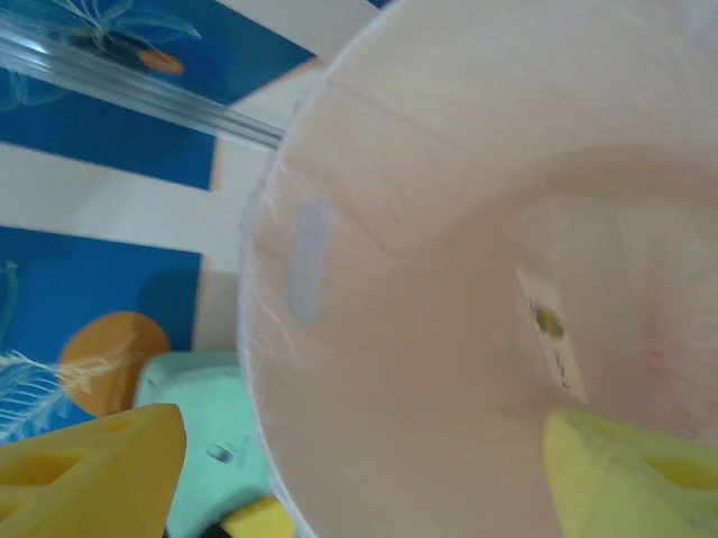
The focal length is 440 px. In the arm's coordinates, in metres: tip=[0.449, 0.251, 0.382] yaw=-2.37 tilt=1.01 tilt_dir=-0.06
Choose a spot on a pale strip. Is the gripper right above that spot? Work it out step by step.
Pale strip: pixel (549, 331)
Where the gripper would land: (693, 384)
Error right in the picture ≈ -0.092 m
Error up in the picture ≈ 0.040 m
Picture right, in the arm's axes = (cos(yaw), sin(yaw)) = (cos(-2.37), sin(-2.37)) = (-0.717, -0.697)
Picture up, in the arm's axes = (-sin(yaw), cos(yaw)) = (0.697, -0.717)
Move = error right × picture right + error up × picture up = -0.092 × (-0.717, -0.697) + 0.040 × (0.697, -0.717) = (0.094, 0.035) m
Goal = tip + move = (0.449, 0.251) + (0.094, 0.035) = (0.543, 0.286) m
Length of the move = √(0.094² + 0.035²) = 0.100 m
Lined up (within 0.02 m)? 0.100 ≥ 0.02, so no
